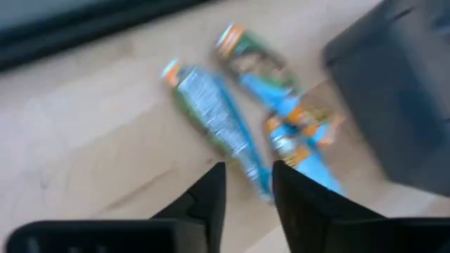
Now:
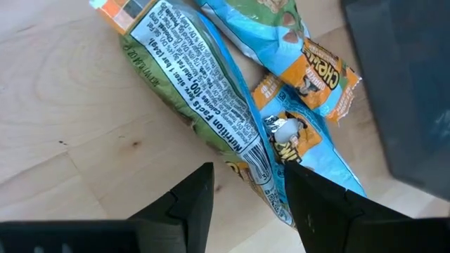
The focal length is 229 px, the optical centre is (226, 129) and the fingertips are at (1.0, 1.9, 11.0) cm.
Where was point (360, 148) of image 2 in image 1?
[357, 160]
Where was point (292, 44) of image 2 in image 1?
[291, 98]
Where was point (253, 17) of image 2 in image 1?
[266, 83]
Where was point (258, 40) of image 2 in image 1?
[269, 96]
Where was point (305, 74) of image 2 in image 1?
[301, 115]
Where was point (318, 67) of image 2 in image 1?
[309, 113]
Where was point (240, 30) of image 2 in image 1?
[258, 90]
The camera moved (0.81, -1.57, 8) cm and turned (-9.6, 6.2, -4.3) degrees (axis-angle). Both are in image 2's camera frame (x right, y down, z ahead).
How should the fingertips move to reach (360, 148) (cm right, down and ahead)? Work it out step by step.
Match in image 1: (357, 160)
Lens distortion: small
Without the rotation = (357, 160) rotated by (9.6, -6.2, 4.3) degrees = (324, 129)
Shift in x = 324 − 360 = -36 px
Pixels from centre = 324 − 226 = 98 px
Depth = (focal length × move right − pixels from centre × move ahead) / shift = (229 × 0.81 − 98 × 8) / (-36) = (185.49 − 784) / (-36) = -598.51 / (-36) = 16.6 cm
Right of the camera = (x − centre x) × depth / focal length = (360 − 226) × 16.6 / 229 = 9.7 cm
Down from the camera = (y − centre y) × depth / focal length = (148 − 129) × 16.6 / 229 = 1.4 cm
Offset = (right, down, depth) − fingertips = (9.7, 1.4, 16.6) − (1.0, 1.9, 11.0) = (8.7, -0.5, 5.6) cm
Is that point where the fingertips would close? no
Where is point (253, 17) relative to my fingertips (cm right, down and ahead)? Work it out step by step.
Match in image 1: (266, 83)
Lens distortion: small
Without the rotation = (266, 83) rotated by (9.6, -6.2, 4.3) degrees = (247, 45)
Shift in y = 45 − 17 = 28 px
Pixels from centre = 45 − 129 = -84 px
Depth = (focal length × move down − pixels from centre × move ahead) / shift = (229 × (-1.57) − (-84) × 8) / 28 = (-359.53 − (-672)) / 28 = 312.47 / 28 = 11.2 cm
Right of the camera = (x − centre x) × depth / focal length = (253 − 226) × 11.2 / 229 = 1.3 cm
Down from the camera = (y − centre y) × depth / focal length = (17 − 129) × 11.2 / 229 = -5.5 cm
Offset = (right, down, depth) − fingertips = (1.3, -5.5, 11.2) − (1.0, 1.9, 11.0) = (0.3, -7.4, 0.2) cm
Is that point where the fingertips would close? no
